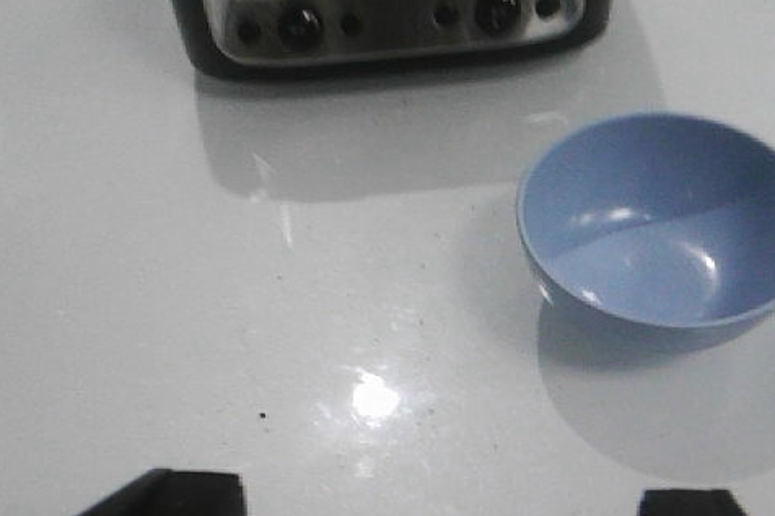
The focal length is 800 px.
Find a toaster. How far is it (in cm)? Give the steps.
Pixel: (235, 36)
Edges: (183, 37), (593, 37)
Size in pixels = 593 − 183 = 410 px
Real size ≈ 24.5 cm
Distance from the camera = focal length × real size / size in pixels = 800 × 24.5 / 410 = 47.8 cm
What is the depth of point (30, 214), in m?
0.451
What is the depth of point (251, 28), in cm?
46.5
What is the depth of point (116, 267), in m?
0.426
